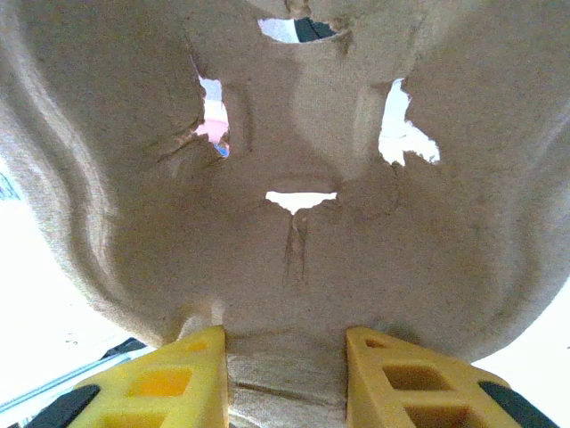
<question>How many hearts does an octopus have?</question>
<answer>An octopus has three hearts.</answer>
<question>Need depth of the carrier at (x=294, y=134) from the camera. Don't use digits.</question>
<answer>Ten centimetres</answer>
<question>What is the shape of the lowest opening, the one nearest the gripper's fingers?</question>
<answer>roughly a downward-pointing triangle</answer>
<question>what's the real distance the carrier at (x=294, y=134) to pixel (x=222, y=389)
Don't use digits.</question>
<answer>Seven centimetres</answer>
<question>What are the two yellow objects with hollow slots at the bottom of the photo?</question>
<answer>gripper fingers</answer>
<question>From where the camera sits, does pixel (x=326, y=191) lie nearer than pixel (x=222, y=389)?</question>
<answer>Nope</answer>
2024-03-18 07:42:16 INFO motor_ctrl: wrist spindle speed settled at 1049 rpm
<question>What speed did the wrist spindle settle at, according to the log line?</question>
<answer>1049 rpm</answer>
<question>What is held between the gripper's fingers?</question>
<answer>a brown molded cardboard piece</answer>
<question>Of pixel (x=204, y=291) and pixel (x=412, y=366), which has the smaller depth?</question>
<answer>Pixel (x=412, y=366)</answer>
